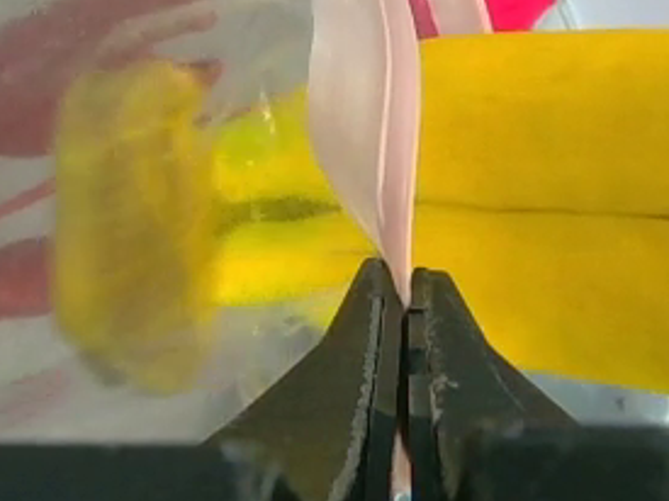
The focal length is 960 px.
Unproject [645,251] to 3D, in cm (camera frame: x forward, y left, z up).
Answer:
(17.2, -5.7, 0.0)

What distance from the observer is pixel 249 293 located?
0.215m

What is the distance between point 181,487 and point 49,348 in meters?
0.358

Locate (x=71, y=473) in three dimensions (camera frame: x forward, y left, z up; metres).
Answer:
(0.035, 0.009, -0.008)

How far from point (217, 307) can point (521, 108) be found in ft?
0.271

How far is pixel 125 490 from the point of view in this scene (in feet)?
0.114

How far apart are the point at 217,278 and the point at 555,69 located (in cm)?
8.8

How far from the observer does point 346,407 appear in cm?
9.0

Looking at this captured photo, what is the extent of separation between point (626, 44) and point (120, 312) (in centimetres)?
12.9

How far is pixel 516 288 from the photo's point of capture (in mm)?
188

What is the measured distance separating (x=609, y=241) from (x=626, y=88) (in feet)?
0.095

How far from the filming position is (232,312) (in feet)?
0.716

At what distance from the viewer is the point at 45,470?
0.116 feet

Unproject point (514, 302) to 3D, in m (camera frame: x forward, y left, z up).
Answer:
(0.188, -0.036, -0.010)

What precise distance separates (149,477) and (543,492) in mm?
14

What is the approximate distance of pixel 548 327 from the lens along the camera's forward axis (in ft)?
0.605

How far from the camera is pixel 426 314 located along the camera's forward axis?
118 millimetres

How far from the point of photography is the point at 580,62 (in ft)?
0.592
